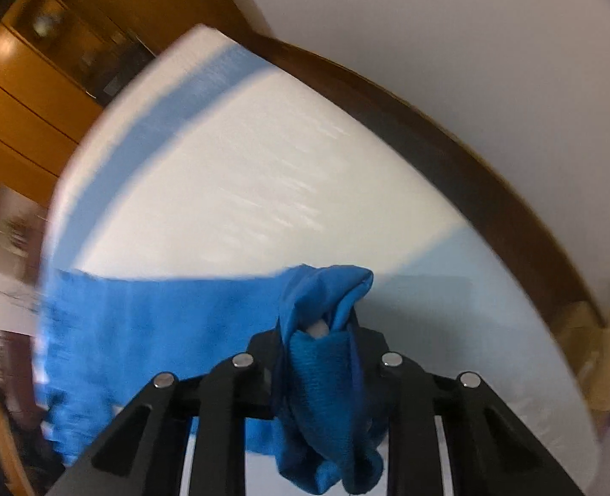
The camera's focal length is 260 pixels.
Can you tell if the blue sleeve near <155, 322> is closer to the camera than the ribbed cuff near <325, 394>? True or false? False.
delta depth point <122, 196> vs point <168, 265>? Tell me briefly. Approximately 116 millimetres.
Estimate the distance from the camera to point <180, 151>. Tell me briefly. Estimated at 334 millimetres.
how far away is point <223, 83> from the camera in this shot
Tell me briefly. About 365 millimetres from the camera.
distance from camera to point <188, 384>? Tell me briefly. Roughly 74 millimetres from the viewpoint.
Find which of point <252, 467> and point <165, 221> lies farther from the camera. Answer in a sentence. That's point <165, 221>.
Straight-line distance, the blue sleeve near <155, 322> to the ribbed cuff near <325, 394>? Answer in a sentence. It comes to 206 millimetres.
